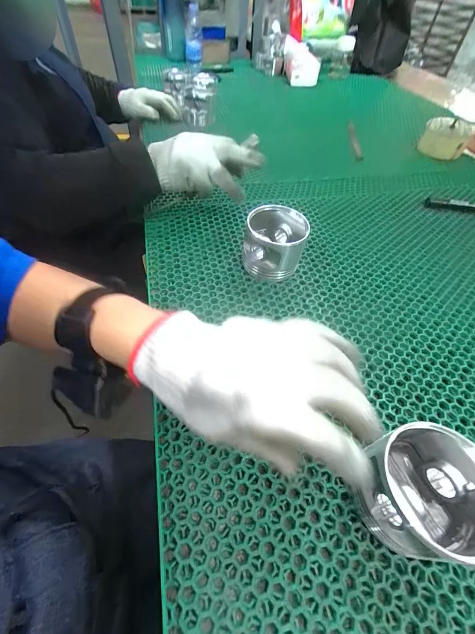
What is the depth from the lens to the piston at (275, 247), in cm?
36.5
